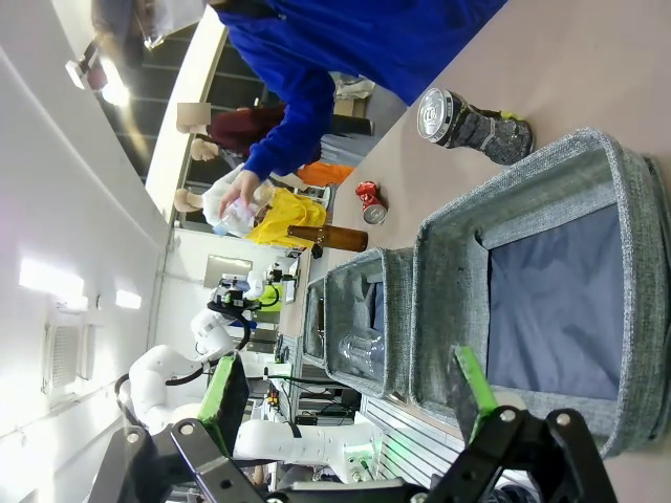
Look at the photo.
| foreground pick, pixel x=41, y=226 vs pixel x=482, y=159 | Pixel x=482, y=159. |
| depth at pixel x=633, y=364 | 6.5 inches. |
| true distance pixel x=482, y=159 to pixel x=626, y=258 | 13.1 inches. |
